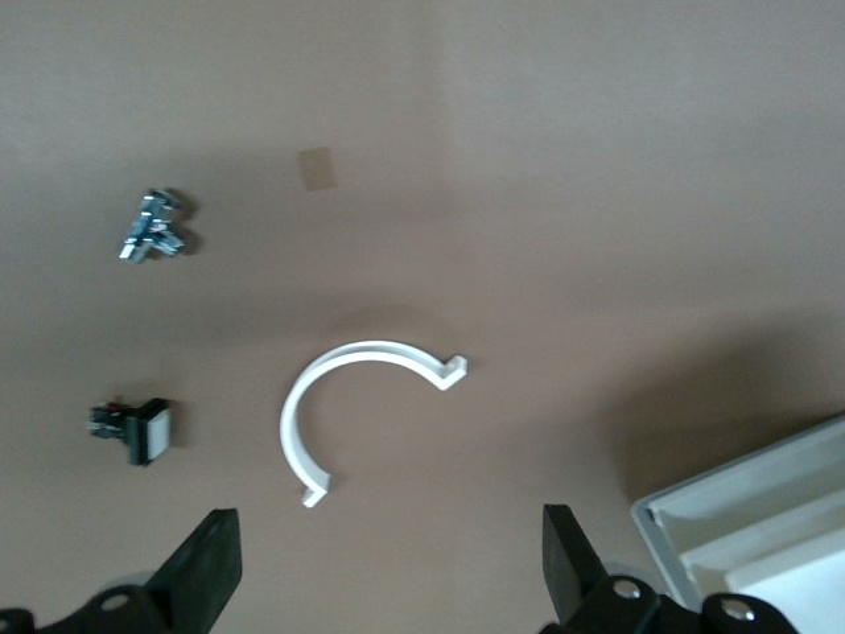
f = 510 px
How far must the fingertips go to be at the curved white strip at (441, 375)?
A. 0.848 m
B. 0.576 m
C. 0.266 m
D. 0.392 m
C
